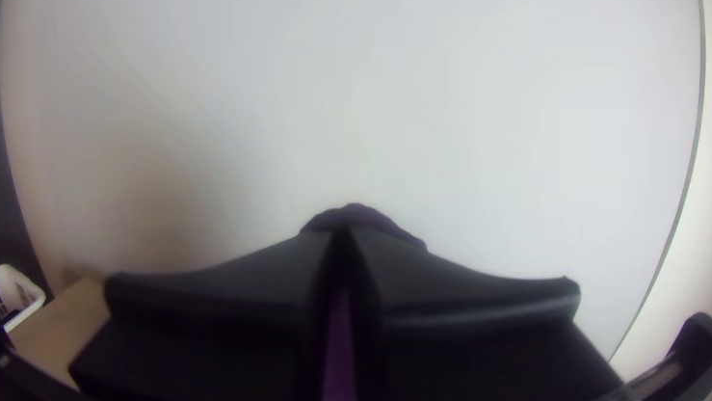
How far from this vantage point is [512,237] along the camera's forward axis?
568 mm

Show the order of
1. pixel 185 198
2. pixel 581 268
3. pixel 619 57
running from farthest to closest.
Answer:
1. pixel 185 198
2. pixel 581 268
3. pixel 619 57

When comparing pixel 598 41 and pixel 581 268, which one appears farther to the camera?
pixel 581 268

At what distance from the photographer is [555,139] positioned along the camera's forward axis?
0.48m

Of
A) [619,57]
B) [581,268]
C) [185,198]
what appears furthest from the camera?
[185,198]

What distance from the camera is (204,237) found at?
2.273ft

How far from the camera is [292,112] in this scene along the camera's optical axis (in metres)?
0.55

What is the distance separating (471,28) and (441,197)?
28.5cm

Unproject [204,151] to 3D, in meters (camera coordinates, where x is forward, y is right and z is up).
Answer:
(0.608, -0.302, 0.090)

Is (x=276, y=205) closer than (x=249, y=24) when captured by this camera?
No

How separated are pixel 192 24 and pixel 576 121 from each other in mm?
731

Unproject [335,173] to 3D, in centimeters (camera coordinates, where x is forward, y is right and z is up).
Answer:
(57.6, -3.5, 4.8)

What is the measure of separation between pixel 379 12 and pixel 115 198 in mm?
795

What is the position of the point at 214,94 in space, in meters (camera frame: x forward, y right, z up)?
(0.559, -0.267, 0.192)

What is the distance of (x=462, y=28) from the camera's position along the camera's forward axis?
444mm

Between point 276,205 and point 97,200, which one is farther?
point 97,200

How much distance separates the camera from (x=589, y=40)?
40.4cm

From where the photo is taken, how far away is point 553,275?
587mm

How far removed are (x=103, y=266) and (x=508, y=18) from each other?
127.5cm

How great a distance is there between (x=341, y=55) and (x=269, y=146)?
20.8 cm

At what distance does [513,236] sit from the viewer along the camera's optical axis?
1.860 ft

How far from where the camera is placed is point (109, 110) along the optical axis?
624mm

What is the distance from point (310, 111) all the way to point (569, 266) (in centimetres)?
59.9
